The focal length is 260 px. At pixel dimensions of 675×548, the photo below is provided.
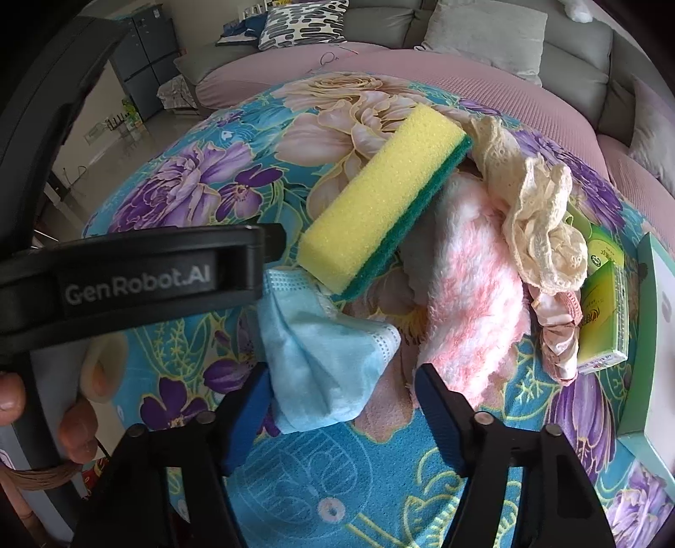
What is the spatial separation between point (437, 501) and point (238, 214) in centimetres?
24.4

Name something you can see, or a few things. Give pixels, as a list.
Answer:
- pale floor [113,151]

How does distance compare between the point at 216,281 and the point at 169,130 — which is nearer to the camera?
the point at 216,281

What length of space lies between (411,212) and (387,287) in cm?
6.9

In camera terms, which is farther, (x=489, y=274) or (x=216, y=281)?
(x=489, y=274)

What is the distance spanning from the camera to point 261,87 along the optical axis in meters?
0.593

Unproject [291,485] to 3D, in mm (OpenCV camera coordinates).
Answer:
(-26, 97, 107)

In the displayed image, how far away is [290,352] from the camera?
0.107 metres

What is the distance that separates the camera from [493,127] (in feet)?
0.326

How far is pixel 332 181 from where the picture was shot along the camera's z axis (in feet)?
0.678

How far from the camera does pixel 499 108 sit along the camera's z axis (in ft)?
0.917

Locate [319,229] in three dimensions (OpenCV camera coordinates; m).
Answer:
(-0.008, -0.025, 0.094)

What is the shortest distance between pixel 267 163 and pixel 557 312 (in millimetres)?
267

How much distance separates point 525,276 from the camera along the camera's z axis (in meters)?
0.099

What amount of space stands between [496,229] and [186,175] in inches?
12.12

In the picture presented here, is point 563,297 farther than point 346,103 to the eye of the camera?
No

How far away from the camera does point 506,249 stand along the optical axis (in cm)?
10.4

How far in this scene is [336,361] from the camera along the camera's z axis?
10.7cm
